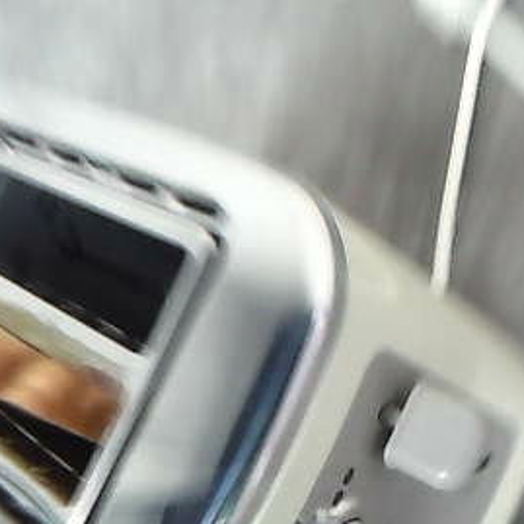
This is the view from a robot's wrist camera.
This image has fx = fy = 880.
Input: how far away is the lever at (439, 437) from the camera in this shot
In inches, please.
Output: 9.8 in
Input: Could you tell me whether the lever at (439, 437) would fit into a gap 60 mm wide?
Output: yes
